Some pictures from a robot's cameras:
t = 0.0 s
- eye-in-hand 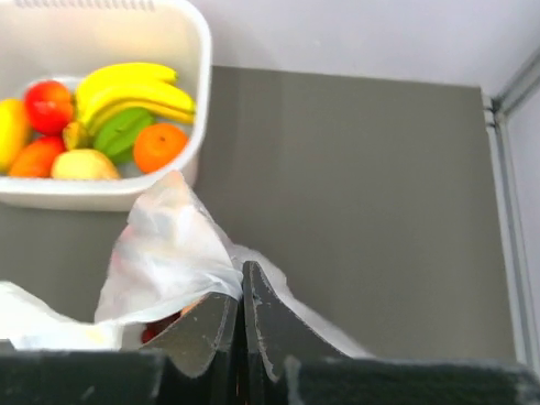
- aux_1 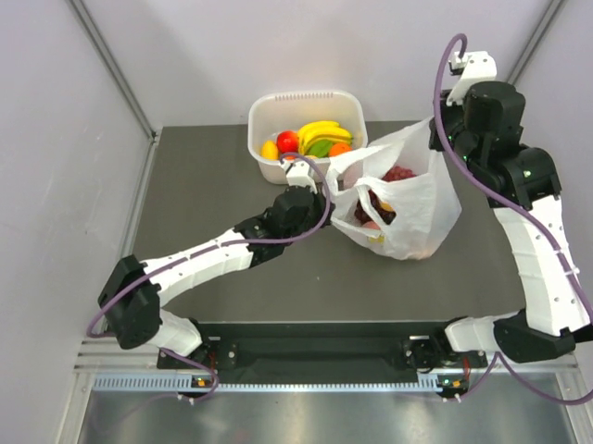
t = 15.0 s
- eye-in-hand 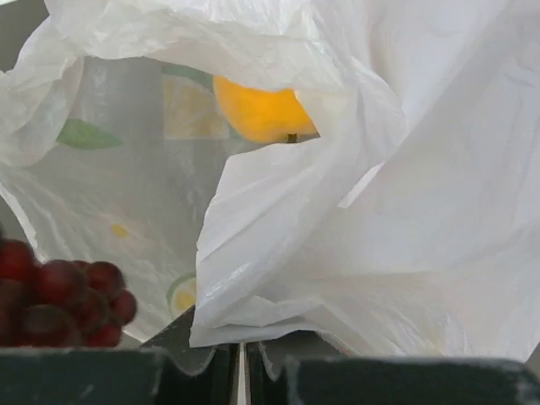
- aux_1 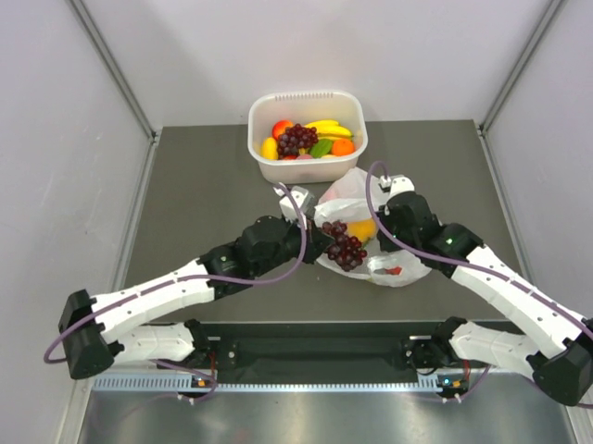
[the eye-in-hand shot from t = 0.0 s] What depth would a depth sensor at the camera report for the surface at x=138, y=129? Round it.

60 centimeters from the camera.

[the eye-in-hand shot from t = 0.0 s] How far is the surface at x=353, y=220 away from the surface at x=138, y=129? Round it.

I'd say 33 centimeters.

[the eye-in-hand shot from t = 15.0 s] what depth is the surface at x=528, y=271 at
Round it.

Maybe 31 centimeters.

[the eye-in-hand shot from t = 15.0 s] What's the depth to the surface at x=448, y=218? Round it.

30 centimeters or so.

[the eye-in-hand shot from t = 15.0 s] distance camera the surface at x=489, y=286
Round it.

Somewhere near 31 centimeters.

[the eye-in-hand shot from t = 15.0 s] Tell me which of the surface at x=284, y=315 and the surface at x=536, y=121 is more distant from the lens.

The surface at x=536, y=121, I'd say.

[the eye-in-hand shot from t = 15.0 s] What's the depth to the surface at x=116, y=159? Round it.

The surface at x=116, y=159 sits about 32 centimeters away.

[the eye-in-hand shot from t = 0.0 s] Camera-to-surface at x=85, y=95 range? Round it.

It's roughly 60 centimeters from the lens.

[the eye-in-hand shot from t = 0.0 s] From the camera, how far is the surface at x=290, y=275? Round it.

Close to 57 centimeters.

